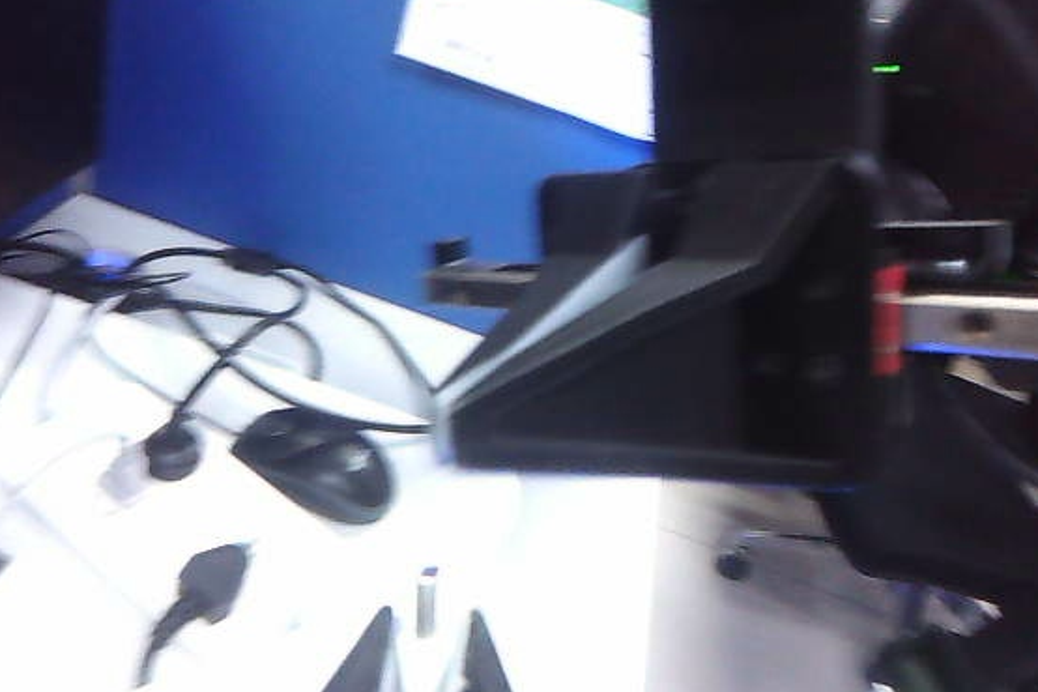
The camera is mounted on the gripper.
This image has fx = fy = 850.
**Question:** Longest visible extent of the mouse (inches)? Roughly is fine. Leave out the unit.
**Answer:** 4

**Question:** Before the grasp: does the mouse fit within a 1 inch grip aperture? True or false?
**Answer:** false

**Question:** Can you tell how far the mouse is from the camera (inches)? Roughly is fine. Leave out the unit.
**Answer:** 21

